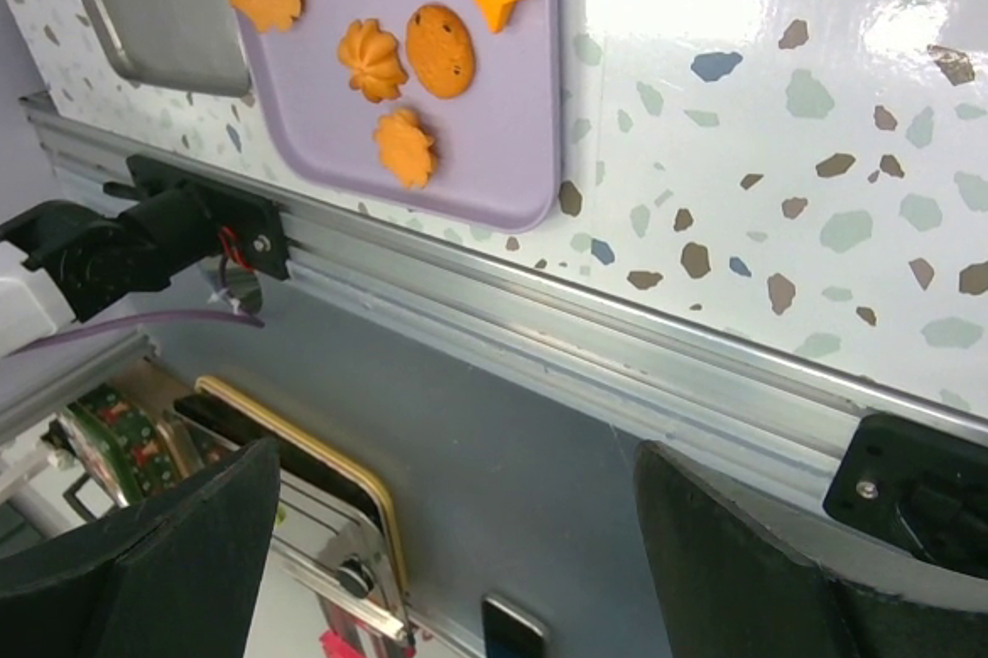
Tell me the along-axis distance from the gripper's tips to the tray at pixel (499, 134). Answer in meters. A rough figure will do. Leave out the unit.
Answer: 0.23
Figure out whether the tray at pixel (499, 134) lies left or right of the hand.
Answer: right
